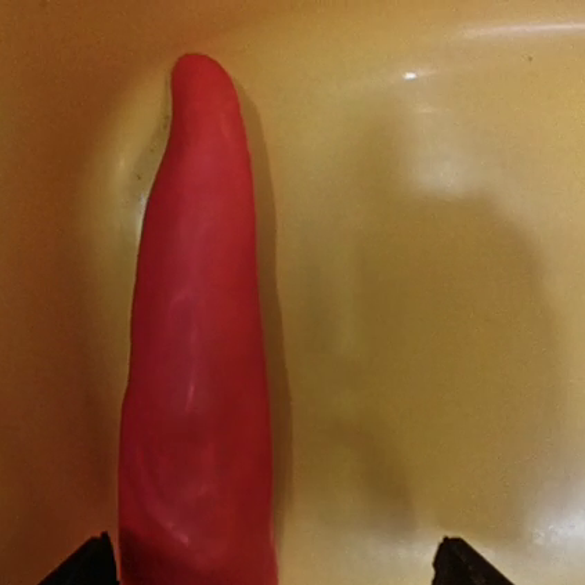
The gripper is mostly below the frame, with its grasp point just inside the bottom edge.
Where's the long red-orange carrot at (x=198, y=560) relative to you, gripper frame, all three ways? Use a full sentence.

Travel 1.6 centimeters to the left, 0.3 centimeters up and 0.2 centimeters back.

